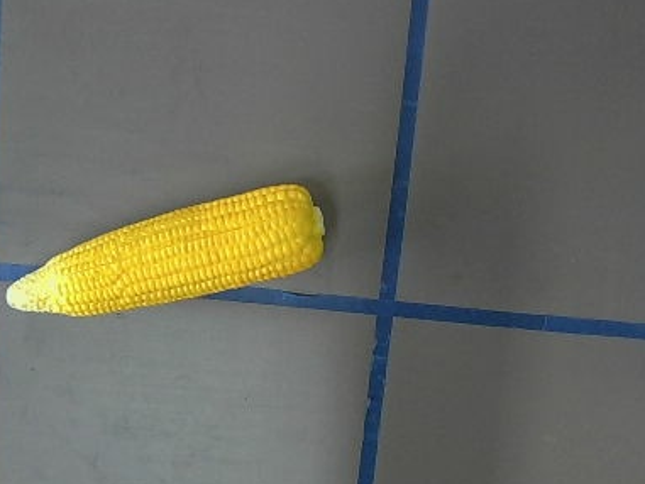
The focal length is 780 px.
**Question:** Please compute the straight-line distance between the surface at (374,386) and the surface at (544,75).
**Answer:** roughly 20.9 cm

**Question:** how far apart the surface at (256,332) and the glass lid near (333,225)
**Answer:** I don't see a glass lid.

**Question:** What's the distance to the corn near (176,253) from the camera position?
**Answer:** roughly 42.3 cm

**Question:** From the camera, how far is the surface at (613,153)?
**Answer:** roughly 46.2 cm

